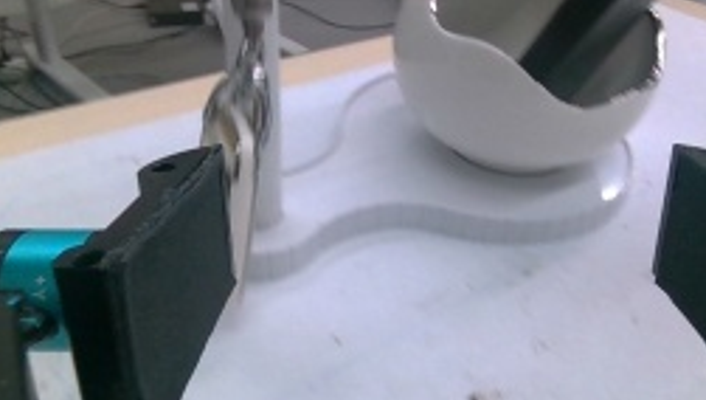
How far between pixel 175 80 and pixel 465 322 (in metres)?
1.666

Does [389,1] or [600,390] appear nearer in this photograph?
[600,390]

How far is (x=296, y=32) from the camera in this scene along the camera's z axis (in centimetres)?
211.3

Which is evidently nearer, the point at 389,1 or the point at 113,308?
the point at 113,308

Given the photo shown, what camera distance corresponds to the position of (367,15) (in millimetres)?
2283

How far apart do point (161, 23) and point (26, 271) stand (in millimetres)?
2166

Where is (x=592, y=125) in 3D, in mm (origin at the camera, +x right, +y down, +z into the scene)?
(108, -34, 267)

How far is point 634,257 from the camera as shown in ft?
0.943

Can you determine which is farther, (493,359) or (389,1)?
(389,1)

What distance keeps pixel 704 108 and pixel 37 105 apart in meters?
1.571

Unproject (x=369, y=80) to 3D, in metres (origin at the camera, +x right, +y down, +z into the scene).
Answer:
(0.012, -0.080, 0.406)

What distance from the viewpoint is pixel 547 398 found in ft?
0.735

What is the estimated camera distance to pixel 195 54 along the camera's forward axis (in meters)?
1.912

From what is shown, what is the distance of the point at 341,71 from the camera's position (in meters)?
0.459

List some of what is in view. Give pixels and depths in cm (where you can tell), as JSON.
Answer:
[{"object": "bowl", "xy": [499, 111], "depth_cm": 26.8}, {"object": "keys", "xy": [243, 142]}]

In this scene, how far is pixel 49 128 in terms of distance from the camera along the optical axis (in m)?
0.360

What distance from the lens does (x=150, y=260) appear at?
77mm

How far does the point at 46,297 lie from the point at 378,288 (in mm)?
194
